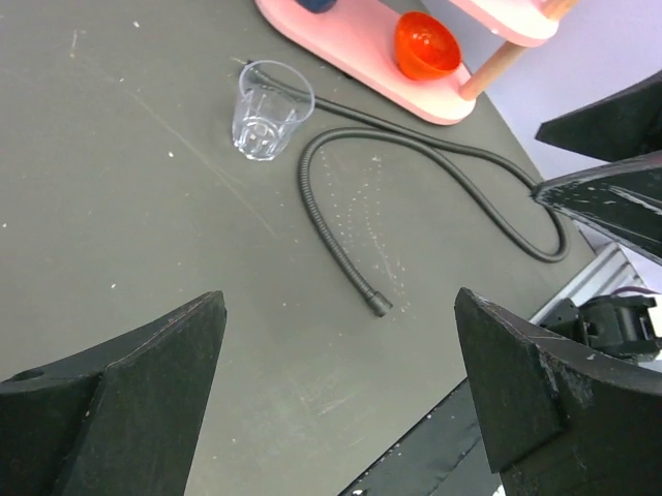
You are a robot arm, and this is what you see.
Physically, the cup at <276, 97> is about 112 mm in length.
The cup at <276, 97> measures 78 mm across.
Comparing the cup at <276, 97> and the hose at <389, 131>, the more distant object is the hose.
